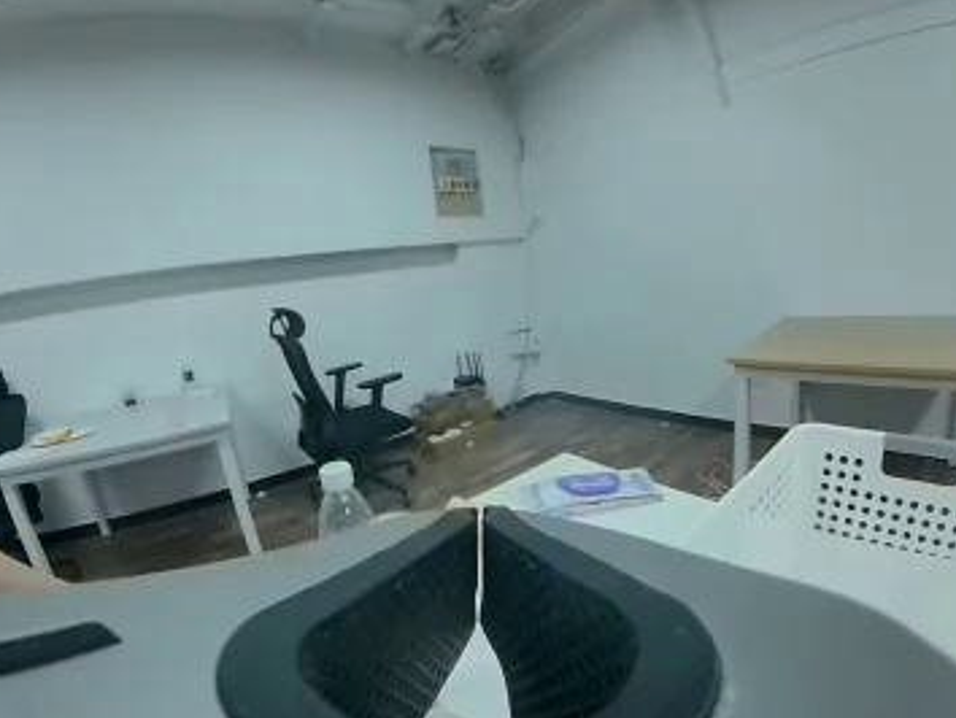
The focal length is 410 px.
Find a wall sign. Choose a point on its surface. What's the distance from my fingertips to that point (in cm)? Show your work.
Where the fingertips would meet: at (452, 499), depth ≈ 10.7 cm
Wall sign: at (455, 184), depth ≈ 314.3 cm
Ahead = object depth - fingertip depth = 314.3 - 10.7 = 303.6 cm
Right of the fingertips ≈ -17.1 cm
Down from the fingertips ≈ -102.9 cm
Straight-line distance = sqrt(ahead^2 + right^2 + down^2) = sqrt(303.6^2 + (-17.1)^2 + (-102.9)^2) = 321.0 cm
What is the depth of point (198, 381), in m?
2.131
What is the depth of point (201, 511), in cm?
206.5
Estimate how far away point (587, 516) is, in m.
0.601
